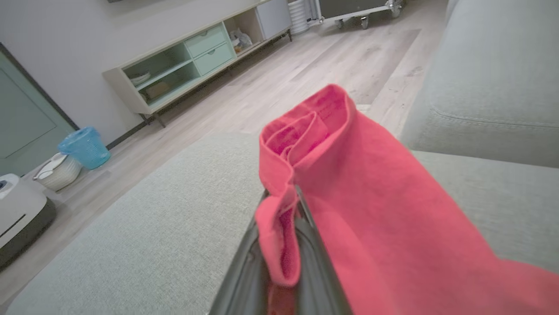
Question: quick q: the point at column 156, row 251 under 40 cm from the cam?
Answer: Yes.

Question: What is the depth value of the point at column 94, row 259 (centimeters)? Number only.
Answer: 28.4

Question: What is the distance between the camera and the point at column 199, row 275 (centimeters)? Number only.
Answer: 21.0

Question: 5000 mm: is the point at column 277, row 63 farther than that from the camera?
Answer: No.

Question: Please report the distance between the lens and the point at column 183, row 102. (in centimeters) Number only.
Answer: 211.2

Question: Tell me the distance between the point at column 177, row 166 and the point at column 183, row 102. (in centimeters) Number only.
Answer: 199.3

